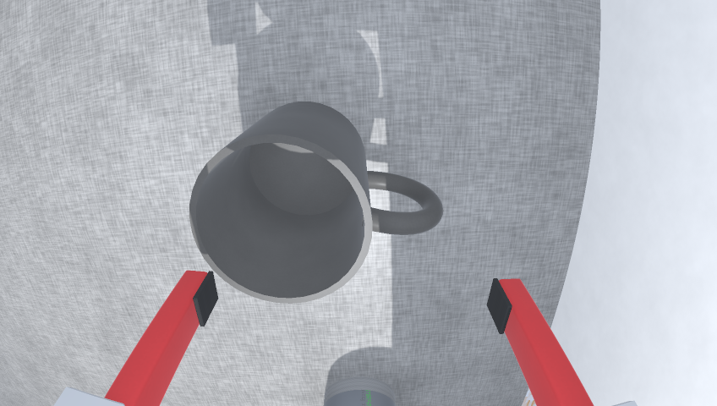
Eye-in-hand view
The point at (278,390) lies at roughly 12.1 inches from the camera.
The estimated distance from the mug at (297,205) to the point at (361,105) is 2.9 inches.
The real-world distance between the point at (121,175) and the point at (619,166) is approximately 29.8 inches.
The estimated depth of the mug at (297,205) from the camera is 9.1 inches.
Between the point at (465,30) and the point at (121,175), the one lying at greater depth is the point at (121,175).
